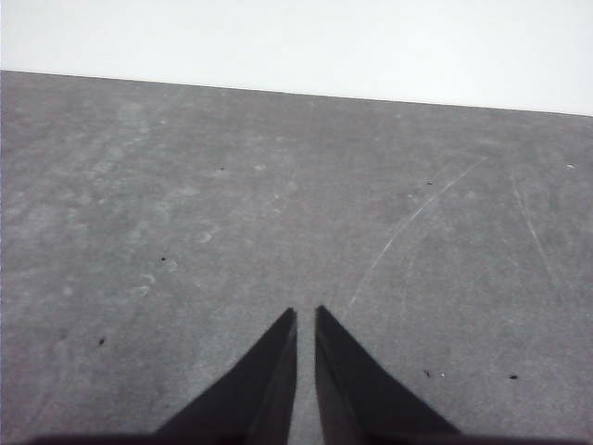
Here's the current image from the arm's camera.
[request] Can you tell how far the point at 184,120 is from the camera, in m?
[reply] 0.563 m
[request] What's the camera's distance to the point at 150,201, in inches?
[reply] 15.3 in
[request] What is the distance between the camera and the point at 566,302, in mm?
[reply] 316 mm
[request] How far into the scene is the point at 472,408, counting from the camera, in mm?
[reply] 236 mm
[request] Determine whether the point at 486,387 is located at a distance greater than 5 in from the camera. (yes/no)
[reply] yes
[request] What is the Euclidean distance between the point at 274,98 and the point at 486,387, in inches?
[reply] 21.1 in
